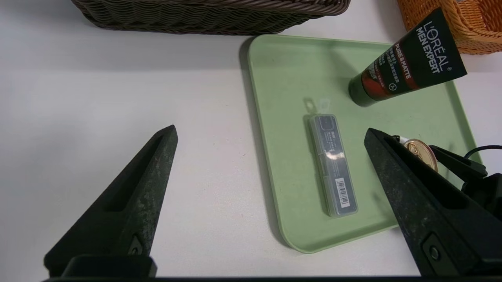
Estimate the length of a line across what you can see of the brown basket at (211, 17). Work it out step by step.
True span ≈ 23.5 cm
Edge pixels: (86, 17), (319, 17)
Apparent span = 319 − 86 = 233 px
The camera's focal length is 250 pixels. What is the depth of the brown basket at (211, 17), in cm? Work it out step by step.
Depth = focal length × true span ÷ apparent span = 250 × 23.5 ÷ 233 = 25.2 cm
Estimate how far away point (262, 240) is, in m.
0.269
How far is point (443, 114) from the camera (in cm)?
42.4
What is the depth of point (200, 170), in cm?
26.5
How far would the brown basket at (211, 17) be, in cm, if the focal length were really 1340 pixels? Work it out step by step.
Depth = focal length × true span ÷ apparent span = 1340 × 23.5 ÷ 233 = 135.2 cm
